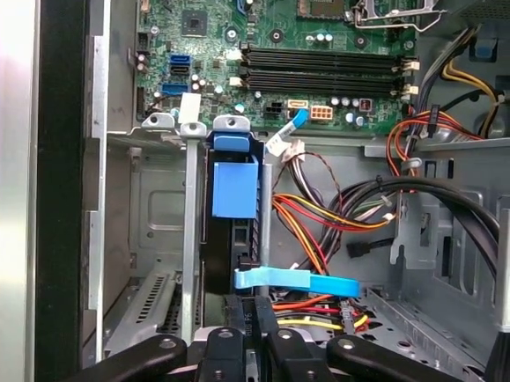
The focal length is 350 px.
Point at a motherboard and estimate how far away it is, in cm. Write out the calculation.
Position in the image: (258, 36)
Endpoints: (137, 39), (414, 48)
Apparent size = sqrt((414 - 137)^2 + (48 - 39)^2) = 277 px
True size ≈ 24.0 cm
Distance = focal length * true size / apparent size = 350 * 24.0 / 277 = 30.3 cm
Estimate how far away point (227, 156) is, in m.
0.165
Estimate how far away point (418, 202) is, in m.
0.269
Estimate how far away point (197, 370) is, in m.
0.099
